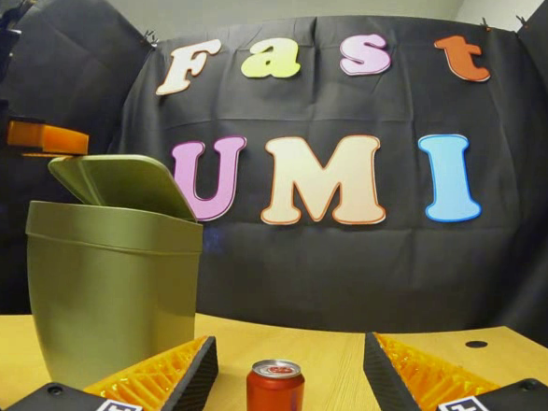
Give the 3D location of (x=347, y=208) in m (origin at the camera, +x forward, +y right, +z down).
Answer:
(0.858, 0.217, 0.011)

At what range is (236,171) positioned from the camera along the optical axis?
1014 millimetres

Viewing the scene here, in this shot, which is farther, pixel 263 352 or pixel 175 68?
pixel 175 68

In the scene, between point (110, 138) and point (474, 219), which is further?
point (110, 138)

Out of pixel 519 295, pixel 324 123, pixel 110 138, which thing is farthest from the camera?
pixel 110 138

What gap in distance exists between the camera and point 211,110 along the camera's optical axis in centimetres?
112.0

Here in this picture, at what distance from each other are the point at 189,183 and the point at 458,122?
0.98 metres

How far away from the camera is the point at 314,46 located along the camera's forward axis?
43.39 inches

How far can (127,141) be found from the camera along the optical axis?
1230 millimetres

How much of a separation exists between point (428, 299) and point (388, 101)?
0.74 meters

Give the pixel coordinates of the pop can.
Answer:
(274, 399)

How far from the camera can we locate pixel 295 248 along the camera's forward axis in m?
0.89

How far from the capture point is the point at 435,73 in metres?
0.89

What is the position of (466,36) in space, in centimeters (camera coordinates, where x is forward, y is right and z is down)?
(89.7, 83.6, -86.2)

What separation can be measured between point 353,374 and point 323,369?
67 millimetres

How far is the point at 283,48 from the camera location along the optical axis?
1.14 meters

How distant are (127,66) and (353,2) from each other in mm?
1408

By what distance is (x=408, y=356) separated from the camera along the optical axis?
11.0 centimetres
